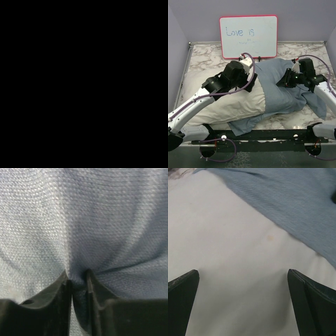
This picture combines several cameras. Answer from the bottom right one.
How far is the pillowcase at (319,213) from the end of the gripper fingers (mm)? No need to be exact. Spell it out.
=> one hundred twenty millimetres
